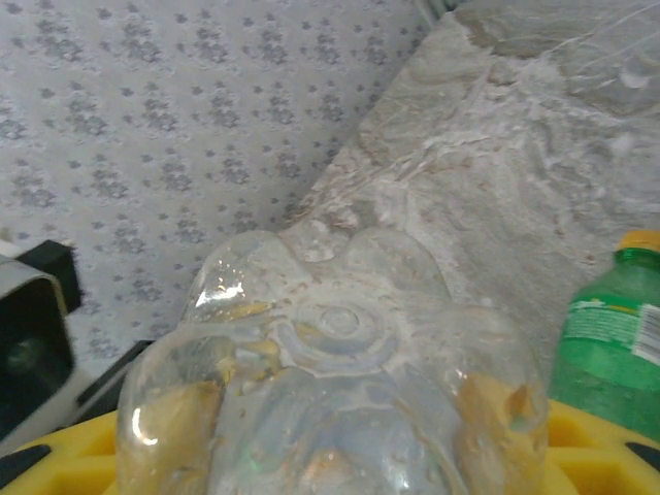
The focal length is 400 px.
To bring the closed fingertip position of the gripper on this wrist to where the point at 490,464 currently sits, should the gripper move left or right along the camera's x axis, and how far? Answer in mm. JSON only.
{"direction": "right", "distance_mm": 22}

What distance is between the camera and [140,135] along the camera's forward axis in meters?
0.531

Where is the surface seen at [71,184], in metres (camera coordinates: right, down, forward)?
(-0.335, -0.082, 0.515)

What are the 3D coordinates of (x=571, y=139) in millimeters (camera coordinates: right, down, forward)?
(218, -98, 362)

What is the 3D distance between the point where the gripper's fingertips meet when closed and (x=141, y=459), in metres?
0.045

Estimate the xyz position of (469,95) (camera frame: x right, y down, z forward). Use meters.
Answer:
(0.167, -0.184, 0.483)

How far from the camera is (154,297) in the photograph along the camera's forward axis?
627 millimetres

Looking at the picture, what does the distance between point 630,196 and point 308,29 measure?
1.539 feet

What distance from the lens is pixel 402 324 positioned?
0.079 metres

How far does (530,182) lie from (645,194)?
0.296ft

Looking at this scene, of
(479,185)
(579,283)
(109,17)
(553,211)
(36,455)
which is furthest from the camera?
(109,17)

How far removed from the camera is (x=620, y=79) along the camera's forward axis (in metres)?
0.358

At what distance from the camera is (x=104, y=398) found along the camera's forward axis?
0.141m

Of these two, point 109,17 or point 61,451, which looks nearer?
point 61,451

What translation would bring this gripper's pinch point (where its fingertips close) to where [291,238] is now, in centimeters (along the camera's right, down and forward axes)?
(-6.0, -4.9, 50.2)

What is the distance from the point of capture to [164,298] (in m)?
0.635

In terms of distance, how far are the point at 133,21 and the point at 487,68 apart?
16.96 inches

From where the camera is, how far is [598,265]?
29.7 centimetres

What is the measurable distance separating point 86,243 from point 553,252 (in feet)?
1.854

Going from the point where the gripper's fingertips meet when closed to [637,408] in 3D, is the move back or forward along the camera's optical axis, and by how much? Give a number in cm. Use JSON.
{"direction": "forward", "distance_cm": 11.1}

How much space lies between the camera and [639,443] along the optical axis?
62 millimetres

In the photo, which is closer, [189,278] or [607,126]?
[607,126]

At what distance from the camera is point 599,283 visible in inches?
9.73

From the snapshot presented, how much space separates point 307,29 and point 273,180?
22.7 centimetres

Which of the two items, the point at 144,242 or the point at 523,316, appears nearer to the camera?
the point at 523,316

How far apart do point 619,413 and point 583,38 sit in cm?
37.9

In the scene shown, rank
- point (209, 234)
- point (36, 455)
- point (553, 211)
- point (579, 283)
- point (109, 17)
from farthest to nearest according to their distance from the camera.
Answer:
1. point (209, 234)
2. point (109, 17)
3. point (553, 211)
4. point (579, 283)
5. point (36, 455)
